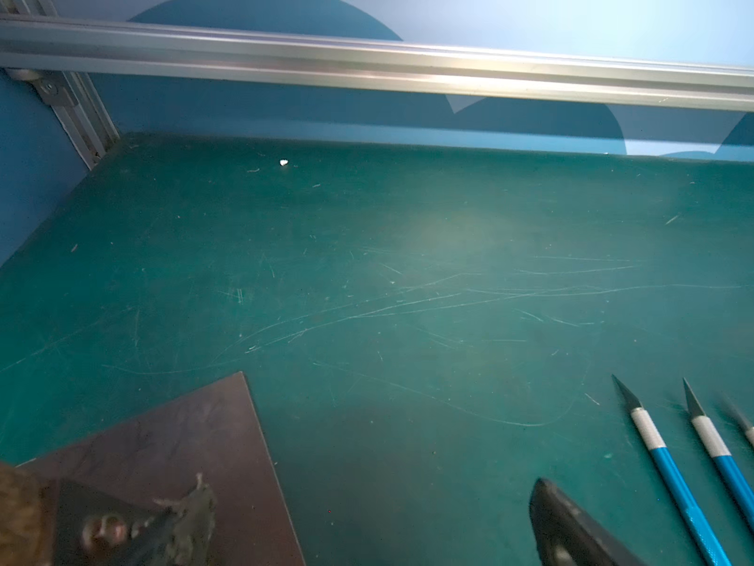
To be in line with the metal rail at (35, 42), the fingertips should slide 10.5 inches left.
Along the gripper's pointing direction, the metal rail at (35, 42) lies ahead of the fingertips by 9.9 inches.
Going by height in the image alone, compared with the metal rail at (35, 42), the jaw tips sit lower.
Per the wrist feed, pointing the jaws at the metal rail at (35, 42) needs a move up.
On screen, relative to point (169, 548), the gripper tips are higher.
